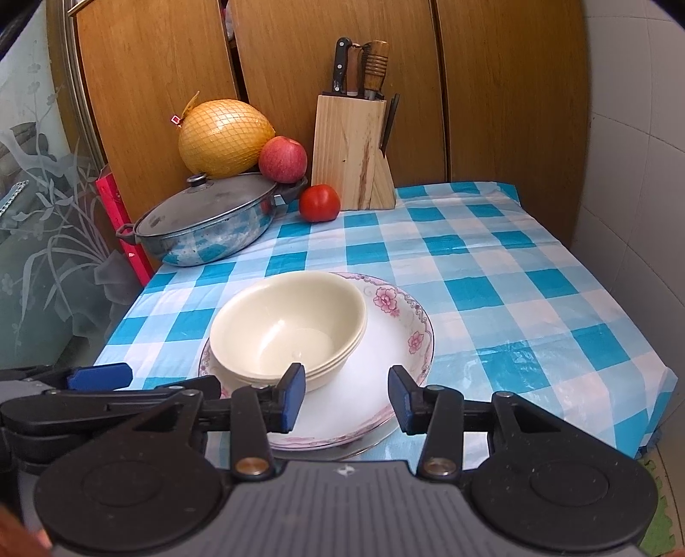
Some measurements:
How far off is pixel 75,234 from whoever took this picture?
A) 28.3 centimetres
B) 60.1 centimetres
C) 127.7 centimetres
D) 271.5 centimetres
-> B
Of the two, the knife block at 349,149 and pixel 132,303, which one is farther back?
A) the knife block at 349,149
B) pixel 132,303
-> B
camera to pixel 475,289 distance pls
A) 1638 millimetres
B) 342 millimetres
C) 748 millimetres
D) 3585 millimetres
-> B
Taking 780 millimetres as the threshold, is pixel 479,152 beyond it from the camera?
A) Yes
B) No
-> B
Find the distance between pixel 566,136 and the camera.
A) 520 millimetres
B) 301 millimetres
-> A
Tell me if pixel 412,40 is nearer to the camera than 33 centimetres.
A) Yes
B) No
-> B
